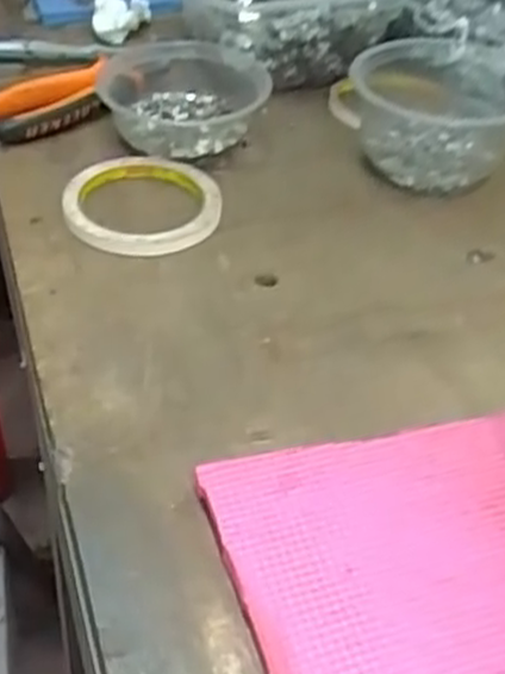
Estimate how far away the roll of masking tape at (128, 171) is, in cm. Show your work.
Opposite edges: (61, 206), (222, 206)
True size ≈ 10.2 cm
Size in pixels = 222 - 61 = 161 px
Focal length ≈ 910 px
Distance from the camera = focal length · true size / size in pixels = 910 · 10.2 / 161 = 57.7 cm
